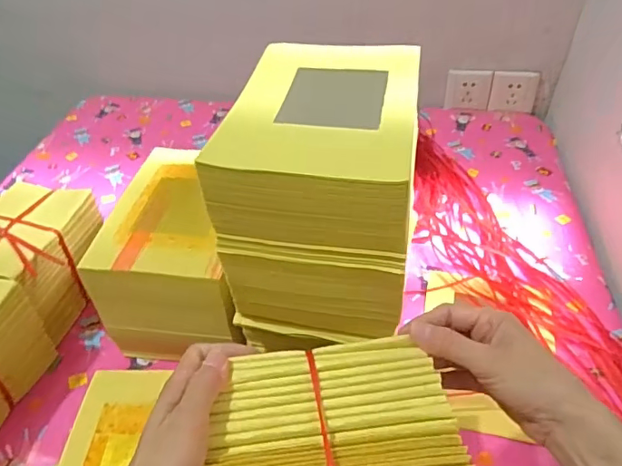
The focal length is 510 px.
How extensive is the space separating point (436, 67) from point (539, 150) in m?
0.26

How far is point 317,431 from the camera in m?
0.32

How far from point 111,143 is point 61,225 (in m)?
0.39

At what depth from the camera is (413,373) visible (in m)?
0.35

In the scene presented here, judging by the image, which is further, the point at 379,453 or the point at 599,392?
the point at 599,392

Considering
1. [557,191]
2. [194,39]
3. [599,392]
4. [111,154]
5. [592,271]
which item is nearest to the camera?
[599,392]

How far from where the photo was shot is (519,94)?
100.7cm

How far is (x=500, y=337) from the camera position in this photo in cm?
36.2

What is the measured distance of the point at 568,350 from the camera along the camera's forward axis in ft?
2.01

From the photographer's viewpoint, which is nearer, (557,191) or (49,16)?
(557,191)

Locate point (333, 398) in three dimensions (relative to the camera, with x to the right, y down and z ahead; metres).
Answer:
(0.015, 0.111, 0.339)

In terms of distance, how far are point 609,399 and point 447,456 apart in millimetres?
354

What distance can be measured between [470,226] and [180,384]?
56.5 cm

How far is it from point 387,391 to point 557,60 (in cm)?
86.2

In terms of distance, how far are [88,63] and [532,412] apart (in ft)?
5.29

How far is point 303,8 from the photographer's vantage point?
1328 mm

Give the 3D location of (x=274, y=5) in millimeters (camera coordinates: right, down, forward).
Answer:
(-97, -597, 1332)

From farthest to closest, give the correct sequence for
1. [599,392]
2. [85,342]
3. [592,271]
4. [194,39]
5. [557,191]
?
[194,39] > [557,191] > [592,271] > [85,342] > [599,392]

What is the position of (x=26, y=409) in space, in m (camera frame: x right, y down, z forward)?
(-0.320, 0.199, 0.571)

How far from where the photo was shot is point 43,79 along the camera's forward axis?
156.4 centimetres

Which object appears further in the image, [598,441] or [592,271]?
[592,271]

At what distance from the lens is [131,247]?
21.70 inches

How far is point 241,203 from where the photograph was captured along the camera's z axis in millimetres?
399
